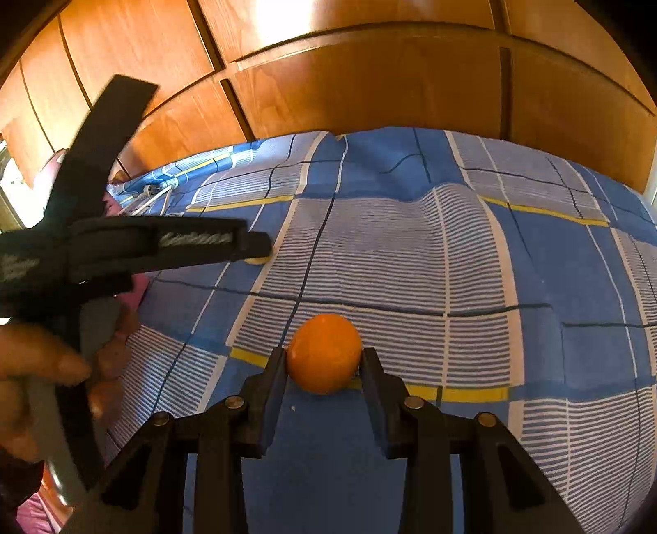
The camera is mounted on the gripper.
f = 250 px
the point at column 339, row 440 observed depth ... 108 millimeters.
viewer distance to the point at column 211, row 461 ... 50 millimeters.
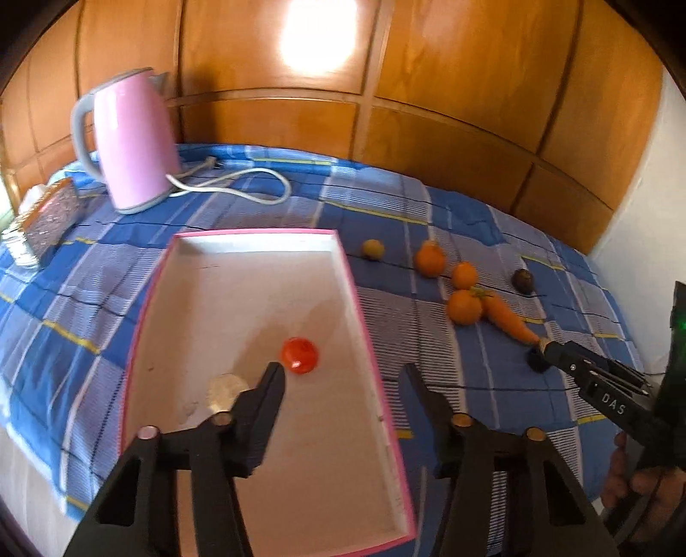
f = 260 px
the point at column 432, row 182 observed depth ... 490 millimeters.
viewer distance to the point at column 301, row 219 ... 345 millimeters.
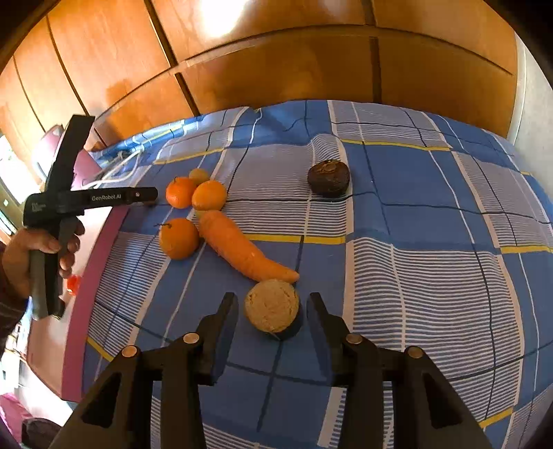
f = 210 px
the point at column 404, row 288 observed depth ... 125 millimeters.
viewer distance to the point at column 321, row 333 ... 84 millimeters.
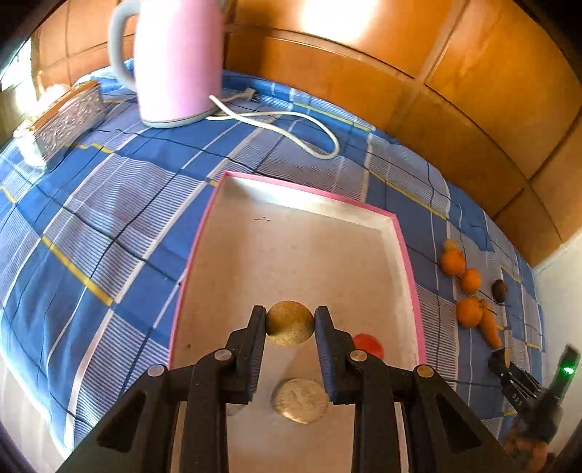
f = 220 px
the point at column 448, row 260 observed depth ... 244 millimeters.
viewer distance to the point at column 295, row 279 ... 188 millimeters.
